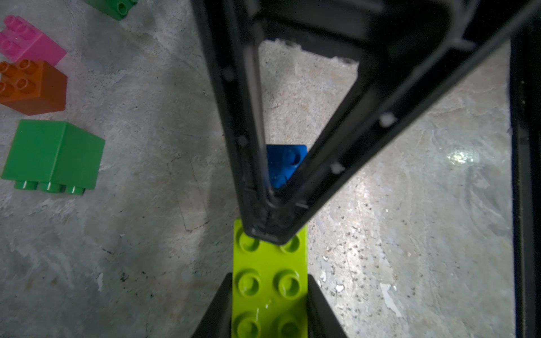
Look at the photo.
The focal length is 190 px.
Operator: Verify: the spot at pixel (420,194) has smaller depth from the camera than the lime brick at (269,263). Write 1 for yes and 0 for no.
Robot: 0
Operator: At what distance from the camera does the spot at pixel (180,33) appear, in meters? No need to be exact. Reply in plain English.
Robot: The spot at pixel (180,33) has a depth from the camera of 0.18 meters.
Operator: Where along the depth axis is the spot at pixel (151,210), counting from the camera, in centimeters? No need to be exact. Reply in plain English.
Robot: The range from the camera to the spot at pixel (151,210) is 15 centimeters.
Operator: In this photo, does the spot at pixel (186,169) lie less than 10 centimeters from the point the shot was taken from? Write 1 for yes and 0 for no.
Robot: 0
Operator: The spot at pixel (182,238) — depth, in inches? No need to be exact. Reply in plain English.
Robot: From the lens, the spot at pixel (182,238) is about 6 inches away.
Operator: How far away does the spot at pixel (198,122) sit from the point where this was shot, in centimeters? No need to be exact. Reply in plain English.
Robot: The estimated depth of the spot at pixel (198,122) from the camera is 16 centimeters.
